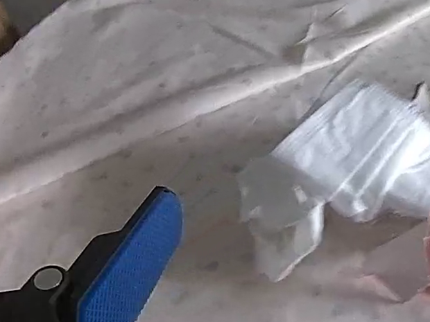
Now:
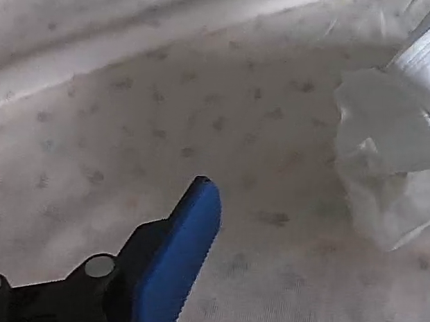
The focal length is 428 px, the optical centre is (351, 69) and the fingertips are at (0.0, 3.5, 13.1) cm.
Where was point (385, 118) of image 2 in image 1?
[273, 191]
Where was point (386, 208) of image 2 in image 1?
[280, 253]
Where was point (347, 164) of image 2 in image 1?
[251, 225]
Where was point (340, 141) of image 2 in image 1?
[242, 210]
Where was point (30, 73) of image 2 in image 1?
[32, 172]
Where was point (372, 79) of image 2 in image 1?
[264, 164]
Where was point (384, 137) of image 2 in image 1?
[268, 205]
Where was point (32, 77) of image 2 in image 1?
[34, 175]
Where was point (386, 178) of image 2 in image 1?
[280, 232]
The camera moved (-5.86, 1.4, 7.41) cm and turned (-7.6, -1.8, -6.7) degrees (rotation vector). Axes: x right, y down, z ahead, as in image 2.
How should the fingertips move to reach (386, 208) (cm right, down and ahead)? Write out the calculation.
Same point in image 1: (280, 253)
Lens distortion: too large to triangulate
Estimated depth ≈ 15.2 cm
Right of the camera ≈ 1.3 cm
Down from the camera ≈ 5.2 cm
From the fingertips = (right, down, depth) - fingertips = (1.3, 5.2, 15.2) - (0.0, 3.5, 13.1) = (1.3, 1.7, 2.1) cm
If I closed now, would that point be between the fingertips? no
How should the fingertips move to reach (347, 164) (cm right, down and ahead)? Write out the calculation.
Same point in image 1: (251, 225)
Lens distortion: too large to triangulate
Estimated depth ≈ 16.4 cm
Right of the camera = (x - centre x) * depth / focal length = (347 - 351) * 16.4 / 428 = -0.2 cm
Down from the camera = (y - centre y) * depth / focal length = (164 - 69) * 16.4 / 428 = 3.6 cm
From the fingertips = (right, down, depth) - fingertips = (-0.2, 3.6, 16.4) - (0.0, 3.5, 13.1) = (-0.2, 0.1, 3.3) cm
If I closed now, would that point be between the fingertips? no
